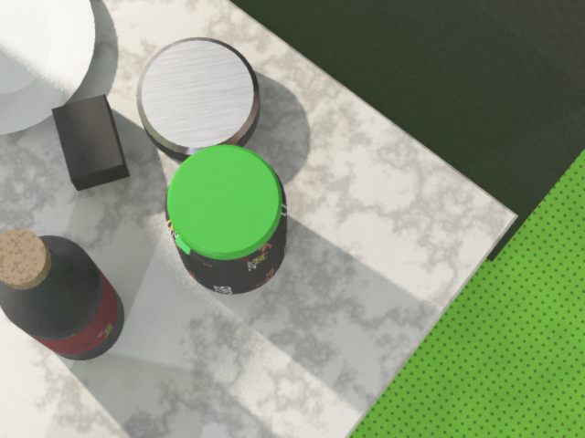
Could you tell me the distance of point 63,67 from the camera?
98.1cm

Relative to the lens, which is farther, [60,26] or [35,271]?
[60,26]

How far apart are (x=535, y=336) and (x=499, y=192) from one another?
1.005 ft

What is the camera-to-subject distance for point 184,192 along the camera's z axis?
2.741 ft

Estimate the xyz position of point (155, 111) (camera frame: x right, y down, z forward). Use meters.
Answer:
(-0.094, -0.074, 0.950)

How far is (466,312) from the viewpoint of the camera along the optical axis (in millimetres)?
1674

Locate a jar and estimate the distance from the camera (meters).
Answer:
[228,218], 0.832 meters

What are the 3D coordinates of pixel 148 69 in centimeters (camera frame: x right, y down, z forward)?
(-9.9, -10.3, 95.7)

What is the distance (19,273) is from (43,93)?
0.910ft

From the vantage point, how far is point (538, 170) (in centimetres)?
128.6

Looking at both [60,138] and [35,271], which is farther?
[60,138]

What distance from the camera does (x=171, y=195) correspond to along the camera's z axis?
0.835m

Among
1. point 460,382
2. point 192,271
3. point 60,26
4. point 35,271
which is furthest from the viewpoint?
point 460,382

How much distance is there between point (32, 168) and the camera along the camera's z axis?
0.978m

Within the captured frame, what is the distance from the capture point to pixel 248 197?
0.835 m

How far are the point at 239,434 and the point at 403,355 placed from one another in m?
0.125

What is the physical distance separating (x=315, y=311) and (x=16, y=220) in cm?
21.8

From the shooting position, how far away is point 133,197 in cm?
97.4

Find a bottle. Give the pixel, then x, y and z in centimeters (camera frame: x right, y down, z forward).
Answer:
[58, 295], at (-13.2, 4.3, 78.3)
